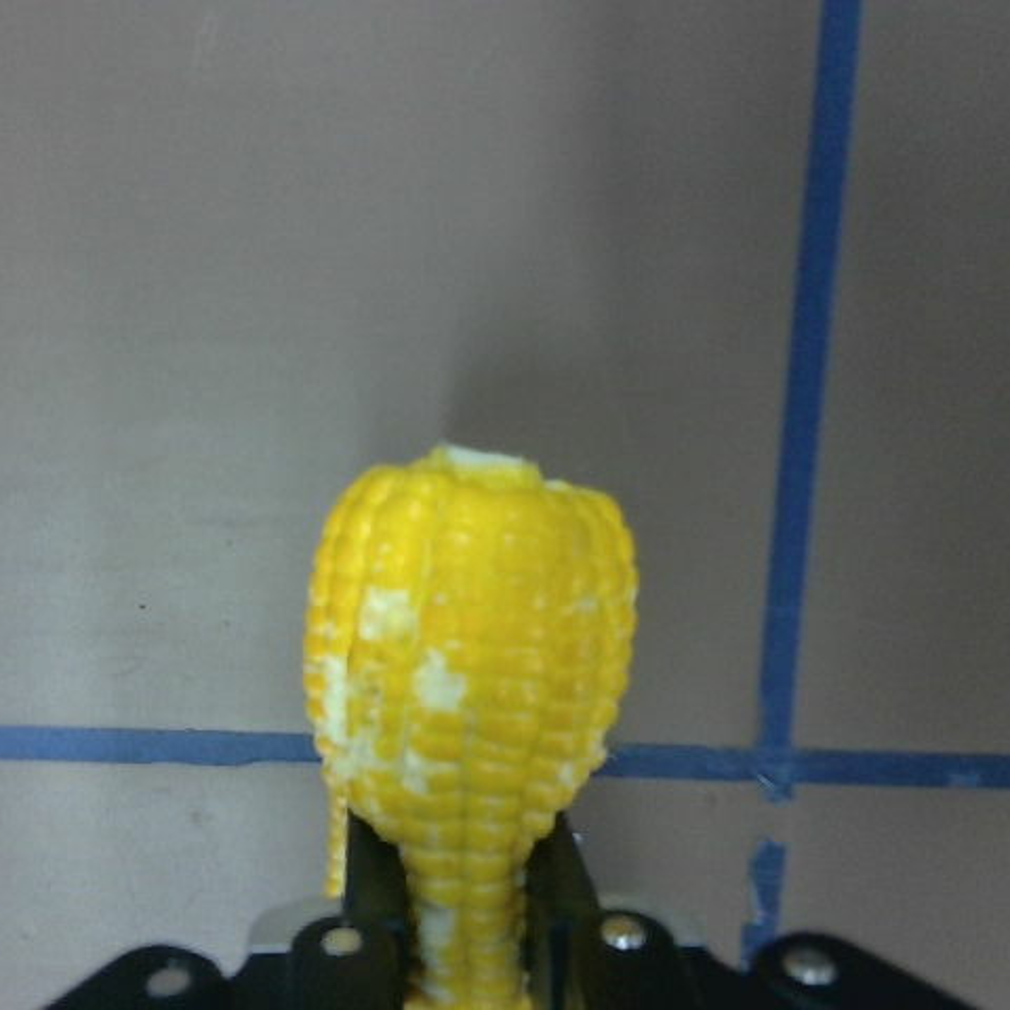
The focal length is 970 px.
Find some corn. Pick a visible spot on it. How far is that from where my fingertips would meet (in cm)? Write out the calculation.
Where the fingertips would meet: pixel (451, 857), depth ~ 16.0 cm
Corn: pixel (470, 619), depth ~ 15.5 cm
Ahead = object depth - fingertip depth = 15.5 - 16.0 = -0.5 cm
Right of the fingertips ~ 0.3 cm
Down from the fingertips ~ -4.0 cm
Distance = sqrt(ahead**2 + right**2 + down**2) = sqrt((-0.5)**2 + 0.3**2 + (-4.0)**2) = 4.0 cm
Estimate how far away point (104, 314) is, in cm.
25.8
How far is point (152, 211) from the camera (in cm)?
25.5
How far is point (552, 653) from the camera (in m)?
0.158
